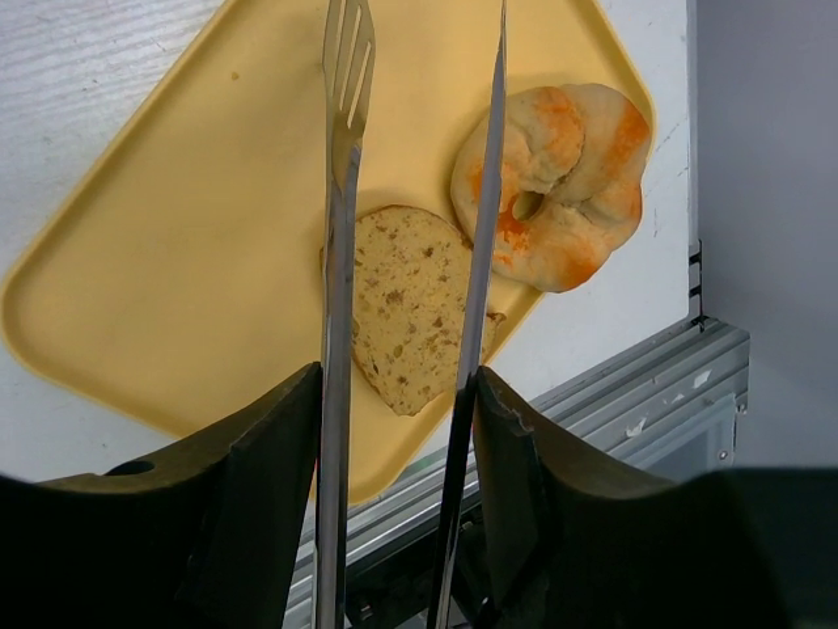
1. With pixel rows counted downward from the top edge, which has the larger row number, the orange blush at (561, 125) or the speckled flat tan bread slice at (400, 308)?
the speckled flat tan bread slice
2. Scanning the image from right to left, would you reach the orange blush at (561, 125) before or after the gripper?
before
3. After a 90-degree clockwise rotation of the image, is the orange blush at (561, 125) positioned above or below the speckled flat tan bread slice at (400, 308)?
below
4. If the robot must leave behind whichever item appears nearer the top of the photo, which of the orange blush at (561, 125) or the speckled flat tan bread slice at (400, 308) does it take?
the speckled flat tan bread slice
